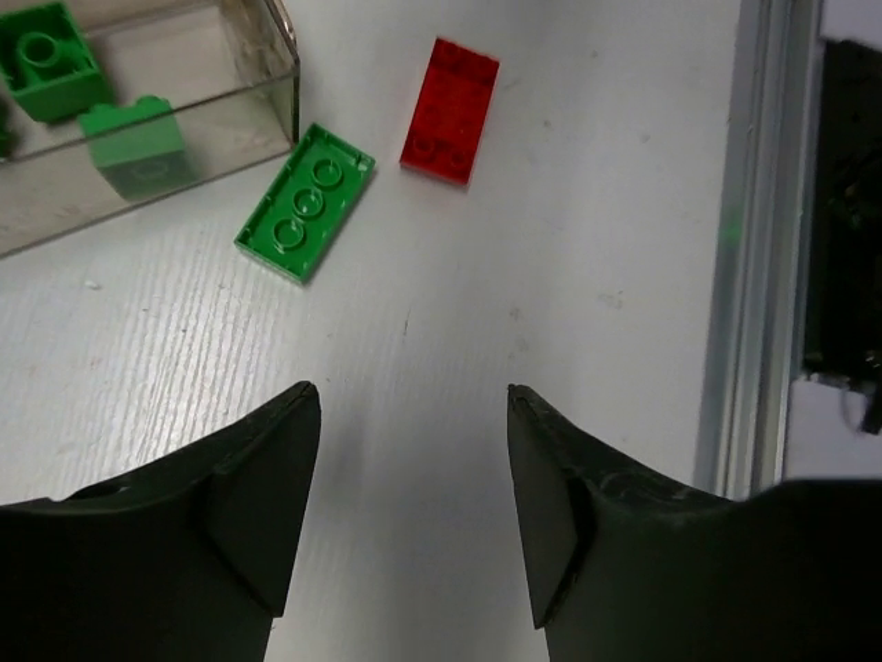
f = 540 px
[request] Is pulling the red lego located at (460, 75) to the left in the photo a way to move it away from the green brick located at (135, 141)?
[reply] No
[request] If something were placed exactly halfway between the green brick located at (135, 141) and the green lego located at (305, 207), would it appear to the left of the green brick located at (135, 141)?
[reply] No
[request] To keep the green lego located at (305, 207) in view, which half of the photo should you cover, the left or right?
[reply] Right
